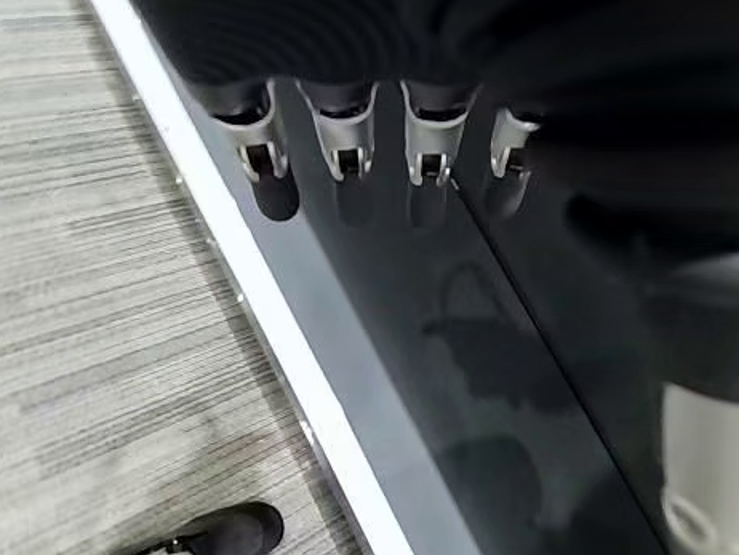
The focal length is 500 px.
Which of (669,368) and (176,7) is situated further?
(176,7)

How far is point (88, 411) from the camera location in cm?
57.0

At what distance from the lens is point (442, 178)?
0.178 meters

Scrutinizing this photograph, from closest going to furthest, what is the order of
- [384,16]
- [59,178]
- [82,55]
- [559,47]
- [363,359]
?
[559,47], [384,16], [363,359], [59,178], [82,55]

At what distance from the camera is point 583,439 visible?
1.916ft

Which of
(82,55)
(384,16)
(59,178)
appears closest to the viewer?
(384,16)

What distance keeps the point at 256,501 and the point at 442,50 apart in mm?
603

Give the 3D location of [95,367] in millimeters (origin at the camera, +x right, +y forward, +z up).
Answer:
(-308, 593, -104)

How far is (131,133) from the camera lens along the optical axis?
0.737 metres

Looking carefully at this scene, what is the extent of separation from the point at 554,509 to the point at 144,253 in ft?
1.931

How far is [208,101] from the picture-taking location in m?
0.124

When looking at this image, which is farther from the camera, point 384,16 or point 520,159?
point 520,159

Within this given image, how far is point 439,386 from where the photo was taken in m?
0.549

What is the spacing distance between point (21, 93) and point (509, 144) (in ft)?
2.538

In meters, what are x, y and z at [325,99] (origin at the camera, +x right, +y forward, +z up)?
(-0.012, 0.149, 0.049)

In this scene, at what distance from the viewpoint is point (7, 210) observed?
638 millimetres

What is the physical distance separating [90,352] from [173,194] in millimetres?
237

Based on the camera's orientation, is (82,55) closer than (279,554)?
No

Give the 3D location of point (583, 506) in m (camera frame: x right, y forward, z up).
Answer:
(0.252, 0.543, -0.271)

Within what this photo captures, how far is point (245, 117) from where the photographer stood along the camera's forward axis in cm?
14.2

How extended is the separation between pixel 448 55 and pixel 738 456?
71 millimetres

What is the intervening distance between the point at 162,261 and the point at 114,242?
0.187 feet

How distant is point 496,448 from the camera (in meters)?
0.539
